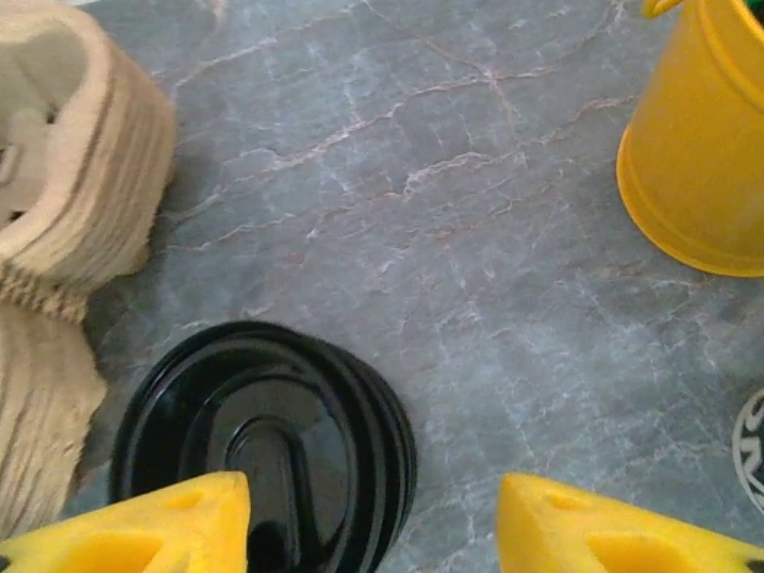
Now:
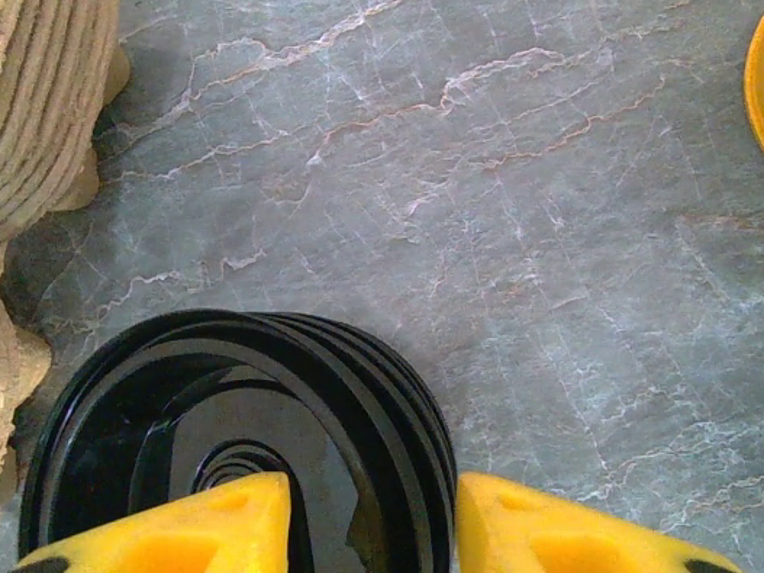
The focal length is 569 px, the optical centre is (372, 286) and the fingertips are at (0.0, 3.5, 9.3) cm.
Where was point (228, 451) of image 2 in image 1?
[253, 427]
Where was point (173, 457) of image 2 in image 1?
[213, 436]
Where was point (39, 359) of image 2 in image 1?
[102, 385]
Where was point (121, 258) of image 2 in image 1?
[164, 311]
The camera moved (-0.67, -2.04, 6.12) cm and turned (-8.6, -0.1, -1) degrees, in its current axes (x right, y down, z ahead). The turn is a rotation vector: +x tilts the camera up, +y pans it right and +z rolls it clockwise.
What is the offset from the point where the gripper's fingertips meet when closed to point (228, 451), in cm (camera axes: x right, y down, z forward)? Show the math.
Same point in image 1: (253, 427)
Lens distortion: small
Corrected for the turn = (253, 427) rotated by (8.6, 0.1, 1) degrees = (255, 337)
Shift in y = 337 − 451 = -114 px
Pixels from centre = 337 − 286 = 51 px
Depth = (focal length × move down − pixels from centre × move ahead) / shift = (569 × (-2.04) − 51 × 6.12) / (-114) = (-1160.76 − 312.12) / (-114) = -1472.88 / (-114) = 12.9 cm
Right of the camera = (x − centre x) × depth / focal length = (228 − 372) × 12.9 / 569 = -3.3 cm
Down from the camera = (y − centre y) × depth / focal length = (451 − 286) × 12.9 / 569 = 3.7 cm
Offset = (right, down, depth) − fingertips = (-3.3, 3.7, 12.9) − (0.0, 3.5, 9.3) = (-3.3, 0.2, 3.6) cm
Between the fingers? no
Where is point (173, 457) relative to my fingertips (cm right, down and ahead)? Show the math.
Same point in image 1: (213, 436)
Lens distortion: small
Corrected for the turn = (213, 436) rotated by (8.6, 0.1, 1) degrees = (217, 345)
Shift in y = 345 − 457 = -112 px
Pixels from centre = 345 − 286 = 59 px
Depth = (focal length × move down − pixels from centre × move ahead) / shift = (569 × (-2.04) − 59 × 6.12) / (-112) = (-1160.76 − 361.08) / (-112) = -1521.84 / (-112) = 13.6 cm
Right of the camera = (x − centre x) × depth / focal length = (173 − 372) × 13.6 / 569 = -4.8 cm
Down from the camera = (y − centre y) × depth / focal length = (457 − 286) × 13.6 / 569 = 4.1 cm
Offset = (right, down, depth) − fingertips = (-4.8, 4.1, 13.6) − (0.0, 3.5, 9.3) = (-4.8, 0.6, 4.3) cm
Between the fingers? no
